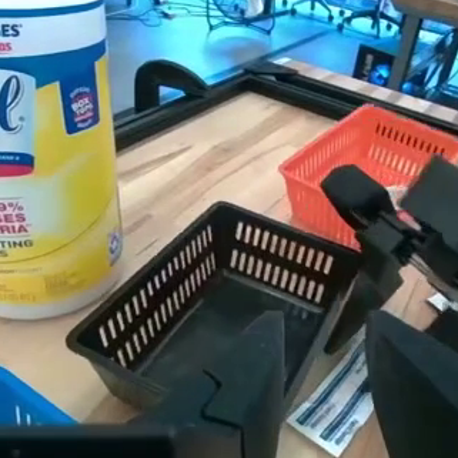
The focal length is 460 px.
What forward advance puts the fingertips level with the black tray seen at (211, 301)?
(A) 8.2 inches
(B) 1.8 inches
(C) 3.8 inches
(A) 8.2 inches
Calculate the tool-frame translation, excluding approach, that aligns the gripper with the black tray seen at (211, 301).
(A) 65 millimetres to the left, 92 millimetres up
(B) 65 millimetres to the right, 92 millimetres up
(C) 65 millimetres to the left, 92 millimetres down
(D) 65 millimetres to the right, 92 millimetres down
(C) 65 millimetres to the left, 92 millimetres down
